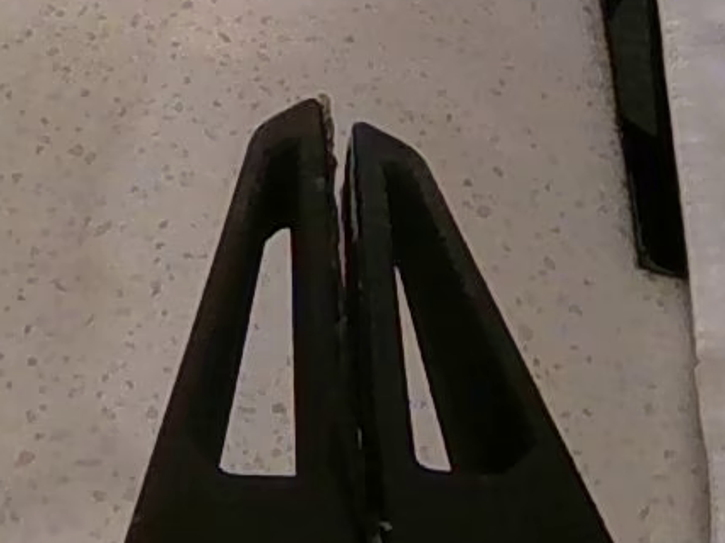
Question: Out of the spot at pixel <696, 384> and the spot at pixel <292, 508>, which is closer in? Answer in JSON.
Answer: {"value": "spot at pixel <292, 508>"}

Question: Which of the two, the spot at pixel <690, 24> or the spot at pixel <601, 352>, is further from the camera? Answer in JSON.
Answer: {"value": "spot at pixel <690, 24>"}

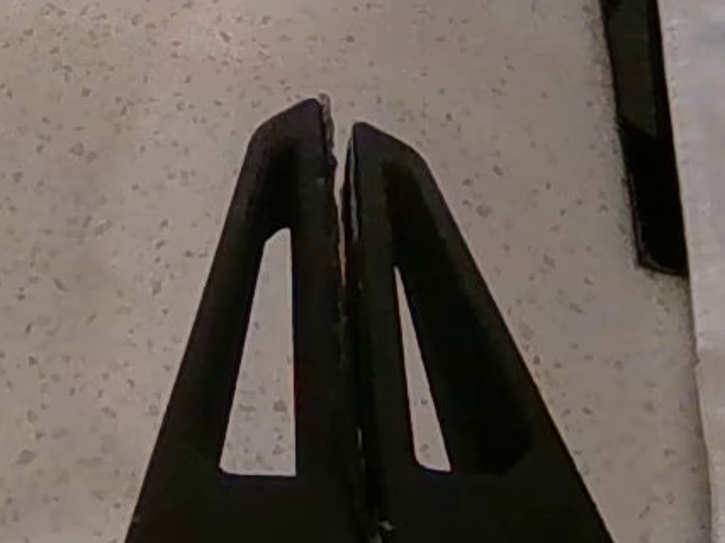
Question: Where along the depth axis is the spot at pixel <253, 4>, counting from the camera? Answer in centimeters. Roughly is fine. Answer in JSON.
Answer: {"value_cm": 37}

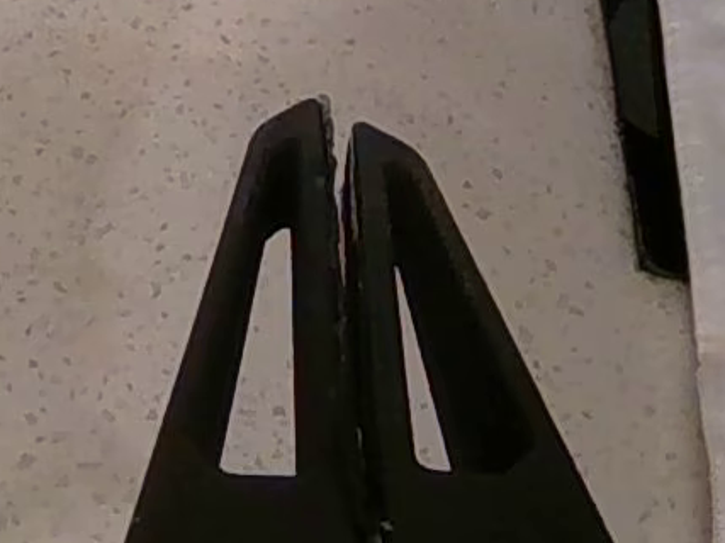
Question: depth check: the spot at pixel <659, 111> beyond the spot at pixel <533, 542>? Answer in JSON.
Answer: {"value": true}

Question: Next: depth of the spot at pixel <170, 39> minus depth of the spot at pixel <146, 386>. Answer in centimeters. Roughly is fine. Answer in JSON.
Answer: {"value_cm": 6}

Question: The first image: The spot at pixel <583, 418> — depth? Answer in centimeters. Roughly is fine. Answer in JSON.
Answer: {"value_cm": 32}

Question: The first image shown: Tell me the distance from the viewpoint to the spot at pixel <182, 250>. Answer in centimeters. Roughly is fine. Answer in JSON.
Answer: {"value_cm": 32}

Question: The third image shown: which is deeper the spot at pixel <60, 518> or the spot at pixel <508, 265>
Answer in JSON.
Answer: {"value": "spot at pixel <508, 265>"}

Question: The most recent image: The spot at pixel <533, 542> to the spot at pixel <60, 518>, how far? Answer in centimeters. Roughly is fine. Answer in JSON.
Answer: {"value_cm": 22}

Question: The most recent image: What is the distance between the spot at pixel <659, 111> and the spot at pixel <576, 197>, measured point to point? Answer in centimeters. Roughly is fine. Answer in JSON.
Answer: {"value_cm": 5}

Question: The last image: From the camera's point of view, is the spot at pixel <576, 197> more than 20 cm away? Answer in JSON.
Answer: {"value": true}

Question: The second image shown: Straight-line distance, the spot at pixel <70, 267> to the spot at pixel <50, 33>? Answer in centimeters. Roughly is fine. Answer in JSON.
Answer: {"value_cm": 9}

